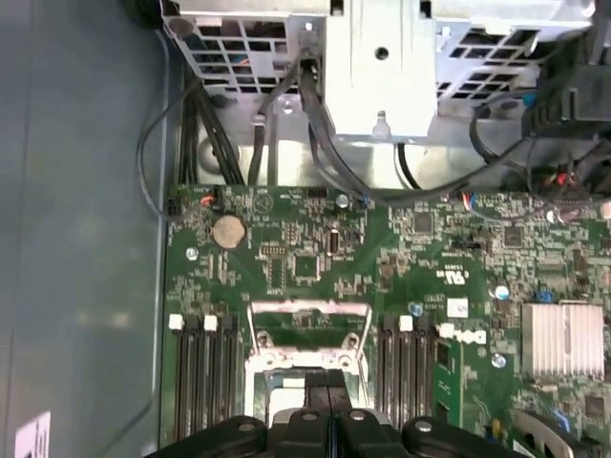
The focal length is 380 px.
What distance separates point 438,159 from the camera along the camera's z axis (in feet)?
0.842

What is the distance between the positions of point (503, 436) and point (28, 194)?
26.1 cm

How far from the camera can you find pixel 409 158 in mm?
256

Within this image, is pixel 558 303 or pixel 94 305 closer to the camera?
pixel 94 305

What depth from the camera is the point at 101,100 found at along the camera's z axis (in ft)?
0.538

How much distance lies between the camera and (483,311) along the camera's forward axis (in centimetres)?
23.8

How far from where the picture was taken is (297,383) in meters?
0.228

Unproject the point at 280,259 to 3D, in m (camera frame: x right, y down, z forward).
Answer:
(-0.015, 0.016, 0.240)

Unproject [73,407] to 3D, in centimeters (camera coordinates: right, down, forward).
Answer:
(-9.1, 6.9, 14.8)

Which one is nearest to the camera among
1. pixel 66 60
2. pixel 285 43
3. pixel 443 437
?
pixel 443 437

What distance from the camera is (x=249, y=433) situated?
98 millimetres

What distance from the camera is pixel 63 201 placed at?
13.8cm

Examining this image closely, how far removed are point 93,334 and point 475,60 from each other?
23.1 centimetres

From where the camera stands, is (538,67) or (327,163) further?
(327,163)

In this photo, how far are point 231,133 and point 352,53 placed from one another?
12.2cm

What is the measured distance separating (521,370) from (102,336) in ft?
0.790

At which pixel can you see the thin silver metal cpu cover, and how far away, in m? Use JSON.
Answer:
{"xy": [305, 307], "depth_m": 0.236}

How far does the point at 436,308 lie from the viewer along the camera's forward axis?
0.238 metres
